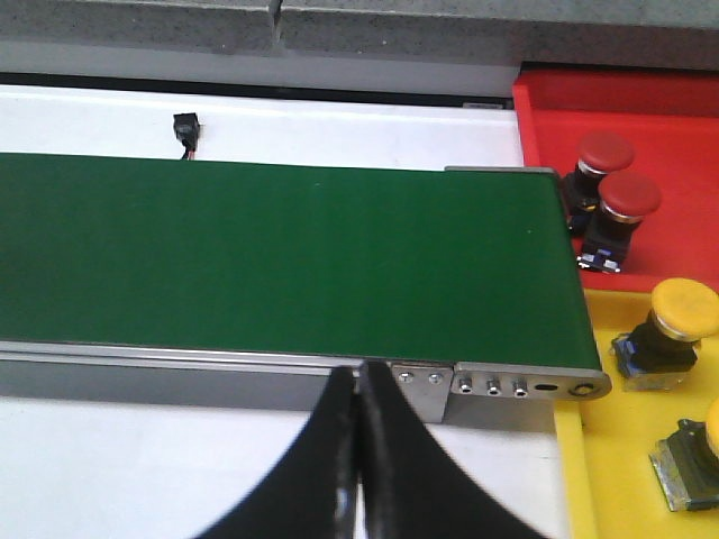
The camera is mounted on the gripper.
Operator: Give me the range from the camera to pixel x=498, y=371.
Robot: 285 millimeters
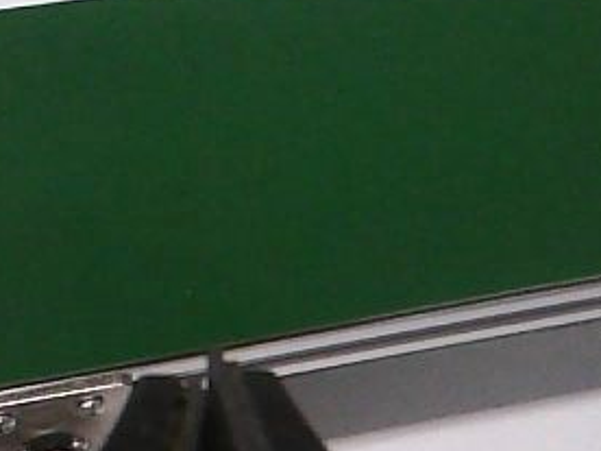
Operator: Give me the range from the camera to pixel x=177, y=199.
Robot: 325 millimeters
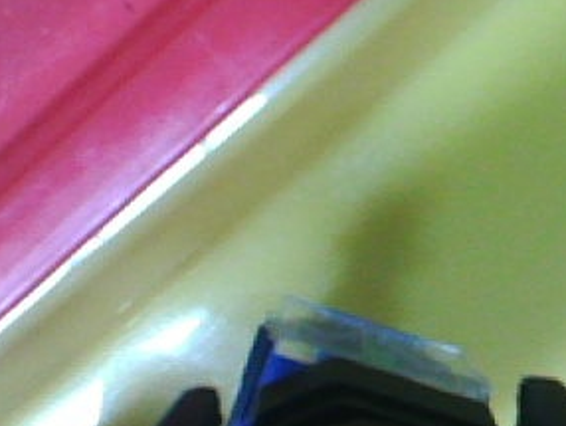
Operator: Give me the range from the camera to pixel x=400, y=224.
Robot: 174 millimeters
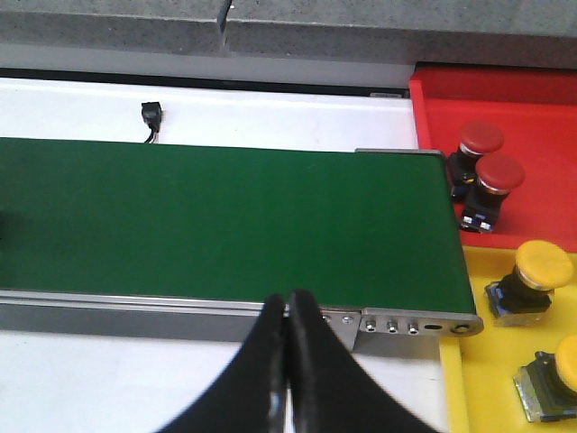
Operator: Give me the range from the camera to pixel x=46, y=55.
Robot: 552 millimeters
